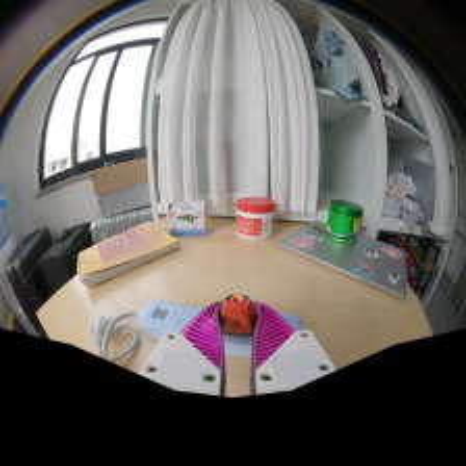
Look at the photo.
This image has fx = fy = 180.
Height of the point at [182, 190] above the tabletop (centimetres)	11
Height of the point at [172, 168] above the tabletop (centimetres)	18
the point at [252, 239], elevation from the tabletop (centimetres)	0
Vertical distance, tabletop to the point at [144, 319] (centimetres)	3
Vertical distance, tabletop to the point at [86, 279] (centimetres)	2
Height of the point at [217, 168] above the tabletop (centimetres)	17
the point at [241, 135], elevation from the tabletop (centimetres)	27
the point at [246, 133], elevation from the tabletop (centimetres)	27
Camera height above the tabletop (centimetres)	20
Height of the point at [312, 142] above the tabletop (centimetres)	25
